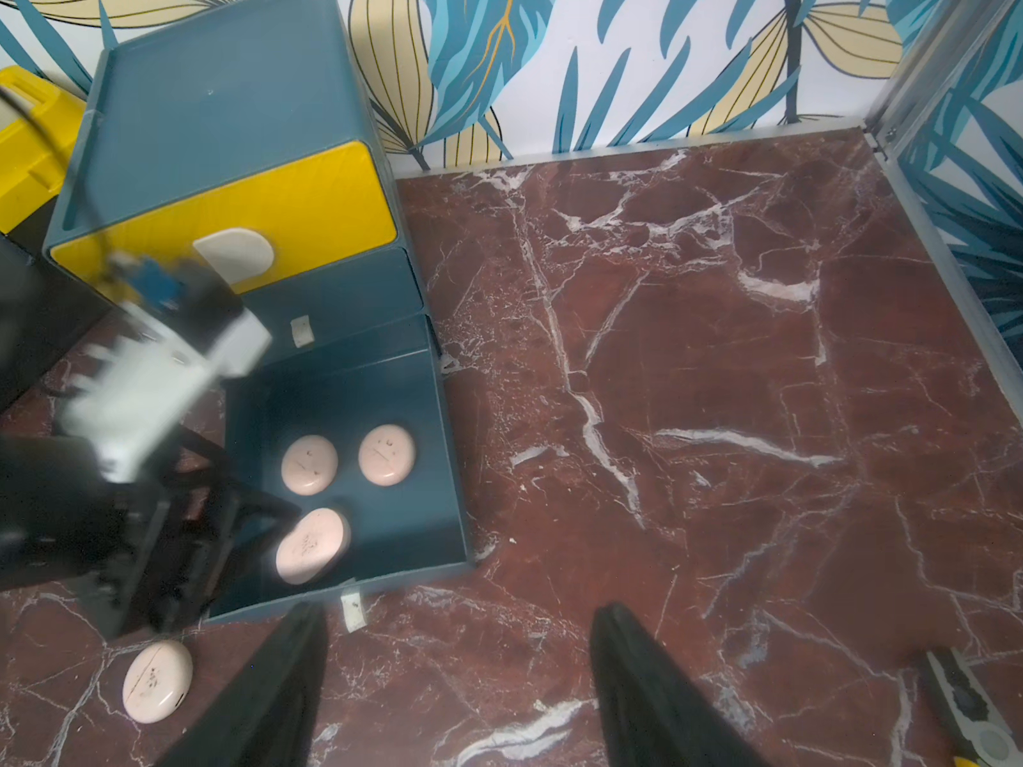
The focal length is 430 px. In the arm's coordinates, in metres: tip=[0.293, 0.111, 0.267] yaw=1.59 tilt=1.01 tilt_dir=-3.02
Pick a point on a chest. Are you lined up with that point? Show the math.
Chest: pixel (217, 100)
Spot straight below the gripper: (513, 644)
Offset right in the image: about -0.160 m
Offset up in the image: about 0.276 m
Image right, in the arm's axes = (cos(yaw), sin(yaw)) = (cos(1.59), sin(1.59)) = (-0.019, 1.000)
Image up, in the arm's axes = (-sin(yaw), cos(yaw)) = (-1.000, -0.019)
Move = offset right * image right + offset up * image up = -0.160 * (-0.019, 1.000) + 0.276 * (-1.000, -0.019) = (-0.273, -0.165) m
New position = tip + move = (0.293, 0.111) + (-0.273, -0.165) = (0.020, -0.054) m
Distance to move = sqrt((-0.273)^2 + (-0.165)^2) = 0.319 m
Lined up (within 0.02 m)? 0.319 >= 0.02, so no
